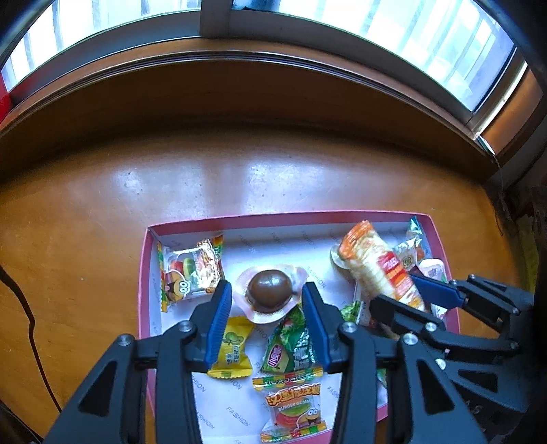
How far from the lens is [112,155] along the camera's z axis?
301 mm

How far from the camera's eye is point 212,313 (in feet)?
0.298

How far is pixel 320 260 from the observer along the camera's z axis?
0.285m

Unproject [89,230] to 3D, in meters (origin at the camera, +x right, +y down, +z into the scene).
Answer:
(-0.289, 0.004, 0.244)

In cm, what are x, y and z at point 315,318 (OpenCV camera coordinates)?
(2.1, 4.3, 9.1)

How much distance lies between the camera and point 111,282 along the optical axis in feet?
0.741

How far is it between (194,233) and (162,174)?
14.3 cm

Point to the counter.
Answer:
(85,222)

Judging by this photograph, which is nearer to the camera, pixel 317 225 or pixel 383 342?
pixel 383 342

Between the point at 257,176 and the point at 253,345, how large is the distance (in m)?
0.248

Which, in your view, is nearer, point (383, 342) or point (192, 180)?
point (383, 342)

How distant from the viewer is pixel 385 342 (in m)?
0.073

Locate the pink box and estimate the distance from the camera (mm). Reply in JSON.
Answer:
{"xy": [145, 273], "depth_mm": 196}

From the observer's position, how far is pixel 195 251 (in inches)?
9.21

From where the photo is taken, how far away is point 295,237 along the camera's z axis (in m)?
0.288

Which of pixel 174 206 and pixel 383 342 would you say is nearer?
pixel 383 342

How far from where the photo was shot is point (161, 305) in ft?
0.717

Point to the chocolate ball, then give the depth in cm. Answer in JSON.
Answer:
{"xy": [269, 290], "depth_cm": 13.0}

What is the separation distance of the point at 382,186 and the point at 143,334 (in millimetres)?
458

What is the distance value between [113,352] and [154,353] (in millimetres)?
18
